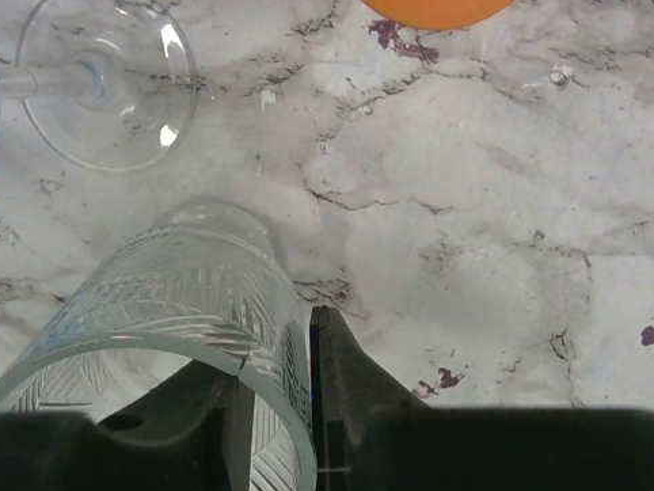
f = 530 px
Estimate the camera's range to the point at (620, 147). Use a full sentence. From the viewpoint of this photo, the point at (620, 147) is 0.187 meters away.
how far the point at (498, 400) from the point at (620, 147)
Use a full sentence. Going straight from the point at (498, 400) to the point at (620, 147) covers 0.109 meters.
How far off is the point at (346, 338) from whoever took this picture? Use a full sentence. The camera sees the point at (346, 338) at a depth of 0.118 meters.
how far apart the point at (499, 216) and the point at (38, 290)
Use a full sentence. The vector from the point at (499, 216) to the point at (38, 290) has a length of 0.191 meters.
